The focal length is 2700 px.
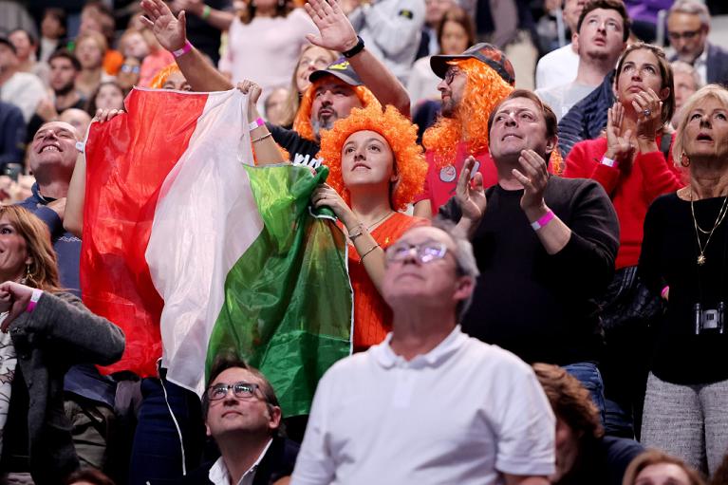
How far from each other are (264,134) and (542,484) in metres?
5.15

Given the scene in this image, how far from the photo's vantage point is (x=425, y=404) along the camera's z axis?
741 cm

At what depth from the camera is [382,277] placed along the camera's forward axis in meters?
10.9

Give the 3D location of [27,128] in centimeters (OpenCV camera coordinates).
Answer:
(-275, -93, 2206)

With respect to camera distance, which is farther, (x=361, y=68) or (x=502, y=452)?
(x=361, y=68)

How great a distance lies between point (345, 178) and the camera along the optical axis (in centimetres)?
1196

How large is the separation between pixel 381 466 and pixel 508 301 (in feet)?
9.28

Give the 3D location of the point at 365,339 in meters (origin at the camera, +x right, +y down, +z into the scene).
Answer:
(0.01, 0.40, 11.21)

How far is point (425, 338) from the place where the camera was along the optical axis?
7.77m

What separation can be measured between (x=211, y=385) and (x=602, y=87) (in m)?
4.18

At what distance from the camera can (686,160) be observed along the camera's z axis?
37.6ft

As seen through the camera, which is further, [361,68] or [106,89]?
[106,89]

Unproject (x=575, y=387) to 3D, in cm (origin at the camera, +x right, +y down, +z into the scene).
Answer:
(72, 49, 917)

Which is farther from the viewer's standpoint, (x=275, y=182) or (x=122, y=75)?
(x=122, y=75)

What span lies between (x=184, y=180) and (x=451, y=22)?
712cm

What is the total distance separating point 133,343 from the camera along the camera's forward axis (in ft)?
38.4

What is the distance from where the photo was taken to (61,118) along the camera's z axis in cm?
1819

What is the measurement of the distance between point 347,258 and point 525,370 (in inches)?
155

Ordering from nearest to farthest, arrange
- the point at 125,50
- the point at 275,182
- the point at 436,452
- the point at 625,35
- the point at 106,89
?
the point at 436,452
the point at 275,182
the point at 625,35
the point at 106,89
the point at 125,50

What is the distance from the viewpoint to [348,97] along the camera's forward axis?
13.8m

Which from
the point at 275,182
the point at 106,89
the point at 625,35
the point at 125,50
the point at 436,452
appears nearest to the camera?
the point at 436,452

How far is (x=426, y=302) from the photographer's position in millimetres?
7715

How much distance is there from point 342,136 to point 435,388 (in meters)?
5.08
